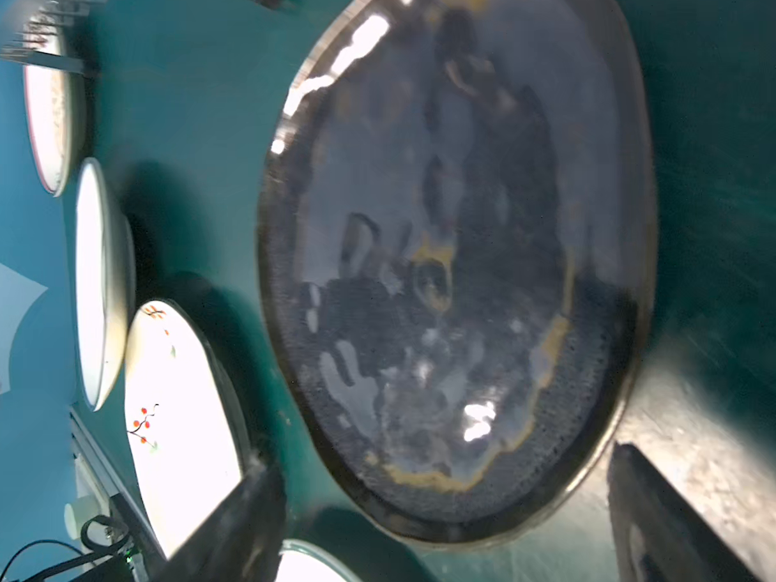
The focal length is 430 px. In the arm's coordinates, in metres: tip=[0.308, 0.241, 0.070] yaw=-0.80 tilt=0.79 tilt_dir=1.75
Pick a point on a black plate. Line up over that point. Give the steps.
Black plate: at (459, 211)
Where the gripper would land: (523, 402)
Gap right in the image ≈ -0.023 m
Gap up in the image ≈ 0.052 m
Image right, in the arm's axes = (cos(yaw), sin(yaw)) = (cos(-0.80), sin(-0.80)) = (0.697, -0.717)
Image up, in the arm's axes = (-sin(yaw), cos(yaw)) = (0.717, 0.697)
Move = gap right × image right + gap up × image up = -0.023 × (0.697, -0.717) + 0.052 × (0.717, 0.697) = (0.021, 0.053) m
Target = tip + move = (0.308, 0.241) + (0.021, 0.053) = (0.329, 0.294) m
Length of the move = √(0.021² + 0.053²) = 0.057 m
Lined up before the move (within 0.02 m)? 0.057 ≥ 0.02, so no
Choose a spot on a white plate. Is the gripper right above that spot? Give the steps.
White plate: at (182, 441)
Where the gripper would land: (523, 402)
Gap right in the image ≈ -0.286 m
Gap up in the image ≈ -0.112 m
Image right, in the arm's axes = (cos(yaw), sin(yaw)) = (cos(-0.80), sin(-0.80)) = (0.697, -0.717)
Image up, in the arm's axes = (-sin(yaw), cos(yaw)) = (0.717, 0.697)
Move = gap right × image right + gap up × image up = -0.286 × (0.697, -0.717) + (-0.112) × (0.717, 0.697) = (-0.280, 0.127) m
Target = tip + move = (0.308, 0.241) + (-0.280, 0.127) = (0.028, 0.368) m
Length of the move = √((-0.280)² + 0.127²) = 0.307 m
Lined up (within 0.02 m)? 0.307 ≥ 0.02, so no
